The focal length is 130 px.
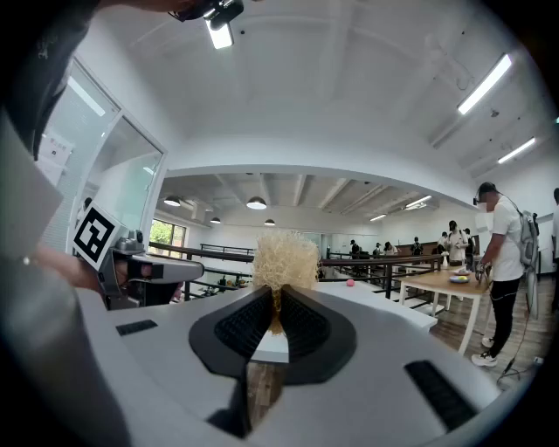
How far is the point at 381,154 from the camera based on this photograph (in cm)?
167.9

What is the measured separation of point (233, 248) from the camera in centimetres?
603.6

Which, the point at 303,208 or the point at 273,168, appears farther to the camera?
the point at 303,208

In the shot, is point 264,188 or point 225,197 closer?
point 264,188

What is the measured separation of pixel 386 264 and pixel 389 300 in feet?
3.171

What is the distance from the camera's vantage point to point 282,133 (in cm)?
176.1

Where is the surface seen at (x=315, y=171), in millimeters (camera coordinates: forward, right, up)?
(1712, 493, 685)

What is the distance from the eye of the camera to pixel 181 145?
1.788 meters

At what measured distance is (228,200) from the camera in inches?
243.34

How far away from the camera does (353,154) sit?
167.0 centimetres

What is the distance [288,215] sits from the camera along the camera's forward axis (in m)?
6.390

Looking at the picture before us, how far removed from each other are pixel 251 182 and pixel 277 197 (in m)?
1.737

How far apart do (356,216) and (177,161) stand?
7145mm

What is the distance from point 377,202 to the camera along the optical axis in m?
5.103

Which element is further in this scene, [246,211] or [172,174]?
[246,211]

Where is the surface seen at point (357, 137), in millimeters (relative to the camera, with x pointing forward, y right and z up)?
(1751, 1268, 1368)

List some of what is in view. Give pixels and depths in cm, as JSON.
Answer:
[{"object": "frizzy straw-coloured sponge", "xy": [284, 259], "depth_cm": 10.6}]

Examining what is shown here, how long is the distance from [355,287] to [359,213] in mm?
6223
